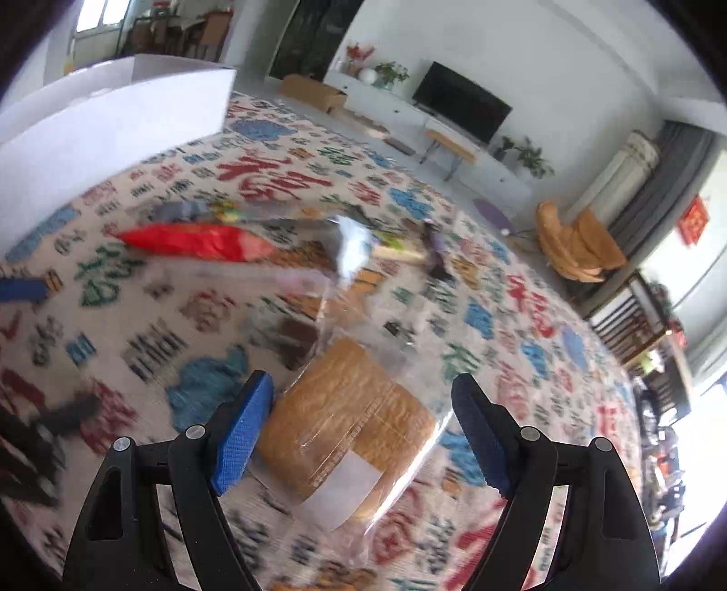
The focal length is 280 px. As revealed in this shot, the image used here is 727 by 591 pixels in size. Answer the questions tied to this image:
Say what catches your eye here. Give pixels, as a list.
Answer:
- clear-wrapped golden bread loaf [350, 418]

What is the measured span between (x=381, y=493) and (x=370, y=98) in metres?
2.99

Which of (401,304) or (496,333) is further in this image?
(496,333)

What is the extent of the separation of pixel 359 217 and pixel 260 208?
4.25 inches

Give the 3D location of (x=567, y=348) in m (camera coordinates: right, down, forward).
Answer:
(0.334, 0.075, 0.357)

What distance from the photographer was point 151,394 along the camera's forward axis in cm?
12.2

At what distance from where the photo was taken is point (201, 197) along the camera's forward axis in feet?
0.75

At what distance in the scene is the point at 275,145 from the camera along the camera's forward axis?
0.35 m

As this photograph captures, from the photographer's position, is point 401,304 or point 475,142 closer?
point 401,304

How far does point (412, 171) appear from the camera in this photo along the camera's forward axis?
6.608 ft

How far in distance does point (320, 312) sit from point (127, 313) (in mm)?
143

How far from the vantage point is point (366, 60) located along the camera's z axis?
2107 mm

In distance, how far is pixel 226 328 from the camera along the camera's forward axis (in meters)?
0.17

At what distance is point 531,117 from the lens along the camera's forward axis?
1.84 m

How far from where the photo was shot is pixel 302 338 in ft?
0.62

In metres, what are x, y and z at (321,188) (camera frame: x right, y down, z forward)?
(-0.046, -0.134, 0.314)

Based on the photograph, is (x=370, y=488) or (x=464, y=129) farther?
(x=464, y=129)

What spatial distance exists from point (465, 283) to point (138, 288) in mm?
329
